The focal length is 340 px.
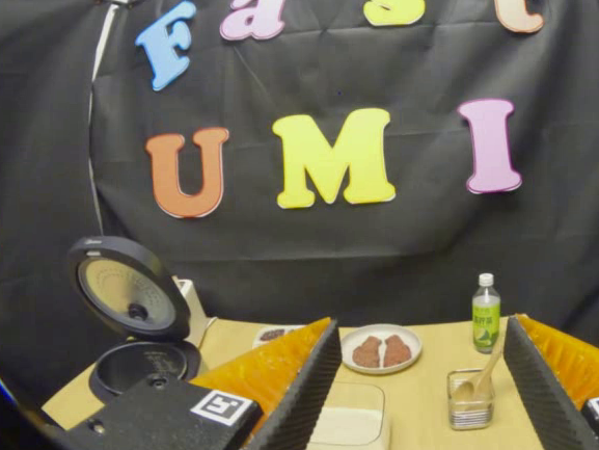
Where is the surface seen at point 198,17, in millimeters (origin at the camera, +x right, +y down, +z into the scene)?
(-446, -786, 943)

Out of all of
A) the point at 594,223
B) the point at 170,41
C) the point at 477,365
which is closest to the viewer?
the point at 477,365

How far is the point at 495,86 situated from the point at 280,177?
0.752 metres

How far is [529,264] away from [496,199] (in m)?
0.270

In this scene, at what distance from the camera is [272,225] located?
3.511 ft

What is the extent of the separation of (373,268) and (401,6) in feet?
3.235

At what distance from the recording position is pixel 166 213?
3.484 feet

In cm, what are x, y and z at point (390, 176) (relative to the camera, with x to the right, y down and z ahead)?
(27.1, -16.6, 96.4)

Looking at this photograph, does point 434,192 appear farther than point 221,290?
No

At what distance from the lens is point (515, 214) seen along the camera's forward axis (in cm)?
85.2

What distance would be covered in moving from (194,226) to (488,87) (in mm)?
1065

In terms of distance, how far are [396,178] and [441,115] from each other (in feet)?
0.855

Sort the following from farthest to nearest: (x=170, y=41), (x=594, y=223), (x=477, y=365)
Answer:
(x=170, y=41) > (x=594, y=223) > (x=477, y=365)

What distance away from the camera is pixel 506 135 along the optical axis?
823 mm

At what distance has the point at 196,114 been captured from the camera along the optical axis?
1010 mm

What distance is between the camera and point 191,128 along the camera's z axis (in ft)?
3.333

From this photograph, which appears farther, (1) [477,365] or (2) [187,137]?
(2) [187,137]

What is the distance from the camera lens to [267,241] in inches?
42.47

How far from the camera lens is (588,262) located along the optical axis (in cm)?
77.3

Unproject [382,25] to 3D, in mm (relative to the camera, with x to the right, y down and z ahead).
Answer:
(214, -727, 881)

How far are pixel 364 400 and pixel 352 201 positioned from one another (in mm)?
647

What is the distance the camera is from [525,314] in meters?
0.882
